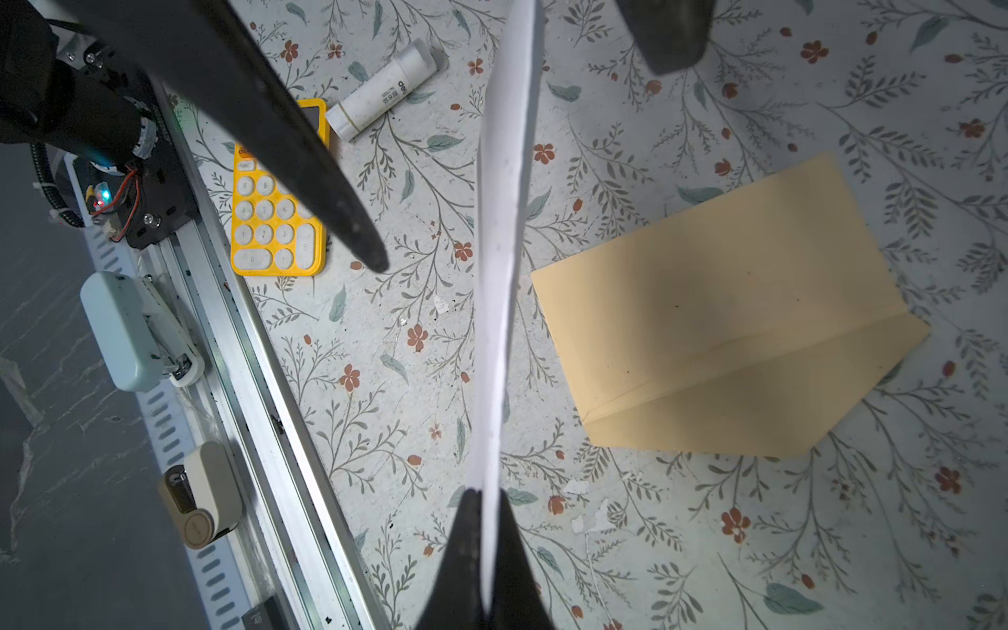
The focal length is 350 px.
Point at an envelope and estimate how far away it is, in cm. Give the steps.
Position in the image: (730, 322)
Endpoints: (574, 400), (888, 272)
Size in pixels = √((888 - 574)² + (400 - 272)²) = 339 px
Real size ≈ 22.0 cm
Distance = focal length × real size / size in pixels = 350 × 22.0 / 339 = 22.7 cm
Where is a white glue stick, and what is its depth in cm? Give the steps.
Position in the image: (411, 66)
Endpoints: (334, 130), (430, 50)
Size in pixels = √((430 - 334)² + (130 - 50)²) = 125 px
Real size ≈ 9.7 cm
Distance = focal length × real size / size in pixels = 350 × 9.7 / 125 = 27.2 cm
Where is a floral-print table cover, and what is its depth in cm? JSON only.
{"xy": [856, 534], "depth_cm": 22.2}
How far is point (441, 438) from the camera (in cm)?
27.0
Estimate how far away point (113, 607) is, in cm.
29.8
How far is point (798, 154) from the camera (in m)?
0.249
